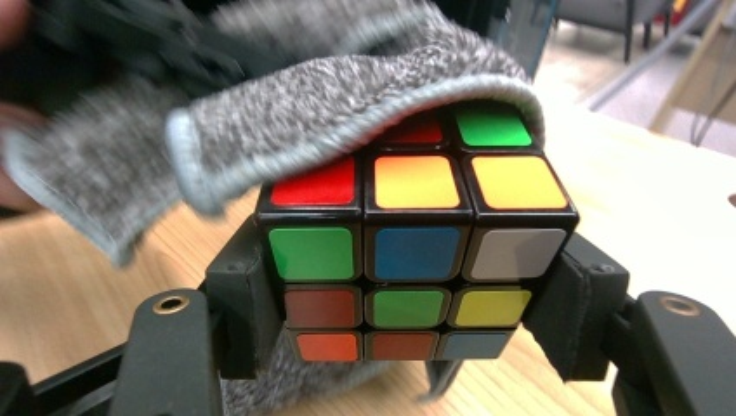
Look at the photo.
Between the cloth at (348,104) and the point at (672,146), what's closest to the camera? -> the cloth at (348,104)
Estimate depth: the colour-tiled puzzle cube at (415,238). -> 6.8 cm
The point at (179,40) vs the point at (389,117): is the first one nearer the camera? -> no
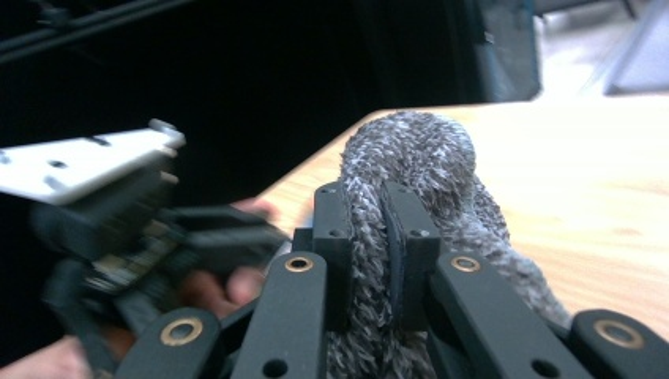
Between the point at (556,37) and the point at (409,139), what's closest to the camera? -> the point at (409,139)
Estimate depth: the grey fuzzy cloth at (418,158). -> 13.9 cm
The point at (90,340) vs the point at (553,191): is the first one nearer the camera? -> yes
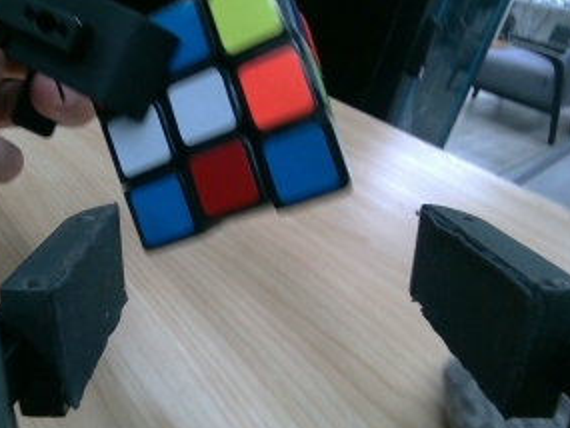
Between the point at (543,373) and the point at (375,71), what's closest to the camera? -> the point at (543,373)
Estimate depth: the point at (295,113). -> 11.1 cm
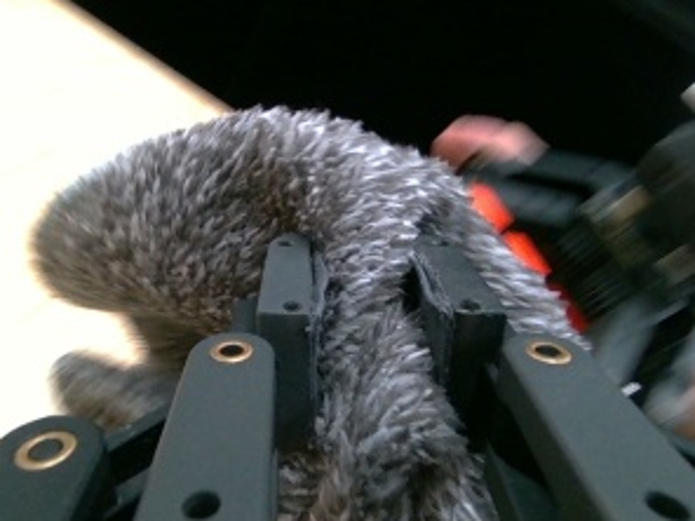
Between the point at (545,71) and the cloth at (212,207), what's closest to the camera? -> the cloth at (212,207)
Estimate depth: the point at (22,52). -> 41.2 cm
